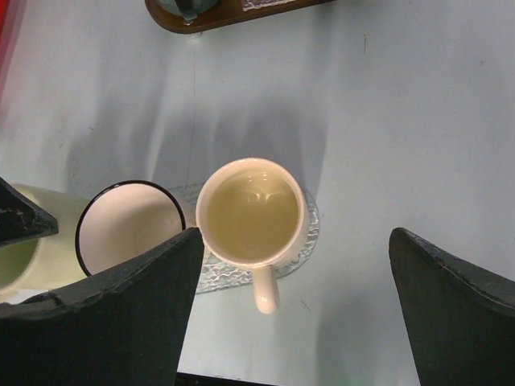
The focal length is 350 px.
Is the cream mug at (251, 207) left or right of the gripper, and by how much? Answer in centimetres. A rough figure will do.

5 cm to the left.

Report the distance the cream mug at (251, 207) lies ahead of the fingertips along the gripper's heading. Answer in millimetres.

~137 mm.

